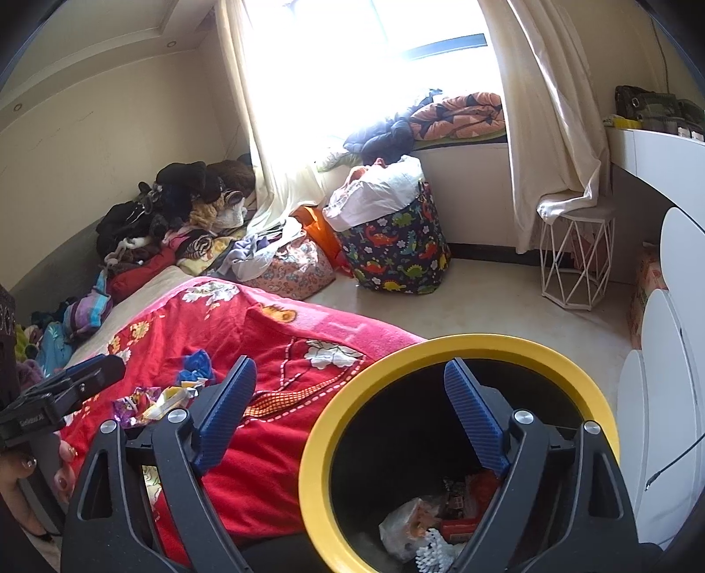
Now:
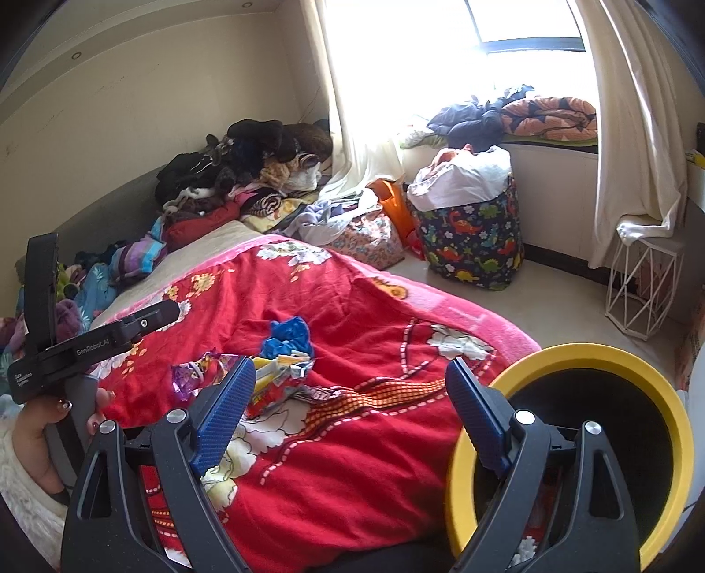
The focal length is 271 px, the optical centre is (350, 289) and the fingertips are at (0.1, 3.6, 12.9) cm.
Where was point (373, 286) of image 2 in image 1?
[260, 314]
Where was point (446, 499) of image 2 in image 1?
[298, 487]
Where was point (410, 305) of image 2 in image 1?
[293, 326]
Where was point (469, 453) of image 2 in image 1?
[317, 448]
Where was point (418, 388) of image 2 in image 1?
[289, 397]
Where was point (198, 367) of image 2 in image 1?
[132, 401]
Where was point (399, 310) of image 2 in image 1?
[282, 331]
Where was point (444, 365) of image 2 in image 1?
[314, 375]
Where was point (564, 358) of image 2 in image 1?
[429, 353]
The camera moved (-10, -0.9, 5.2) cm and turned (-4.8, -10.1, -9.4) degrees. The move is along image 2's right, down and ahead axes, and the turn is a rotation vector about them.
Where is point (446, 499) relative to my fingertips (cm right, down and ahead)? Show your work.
In image 1: (298, 487)
Lens distortion: too large to triangulate
Depth ≈ 13.8 cm
Right of the camera ≈ 6.7 cm
Down from the camera ≈ 14.7 cm
From the fingertips = (right, down, depth) − fingertips = (6.7, 14.7, 13.8) − (0.1, 3.6, 12.9) = (6.6, 11.1, 0.9) cm
Between the fingers? no
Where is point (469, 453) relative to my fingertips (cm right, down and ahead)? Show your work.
In image 1: (317, 448)
Lens distortion: too large to triangulate
Depth ≈ 16.2 cm
Right of the camera ≈ 8.9 cm
Down from the camera ≈ 12.4 cm
From the fingertips = (right, down, depth) − fingertips = (8.9, 12.4, 16.2) − (0.1, 3.6, 12.9) = (8.8, 8.8, 3.3) cm
Between the fingers? no
